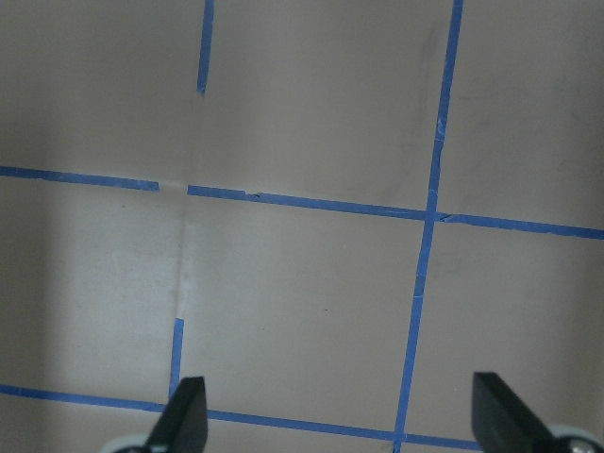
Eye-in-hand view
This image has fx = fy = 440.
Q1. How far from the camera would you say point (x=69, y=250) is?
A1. 0.462 meters

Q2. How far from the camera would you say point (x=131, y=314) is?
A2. 0.467 meters

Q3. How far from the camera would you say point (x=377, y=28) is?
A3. 0.432 meters

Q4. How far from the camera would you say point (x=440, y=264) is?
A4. 0.453 meters

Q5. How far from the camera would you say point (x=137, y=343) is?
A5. 0.470 meters

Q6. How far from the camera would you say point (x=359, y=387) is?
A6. 0.468 meters

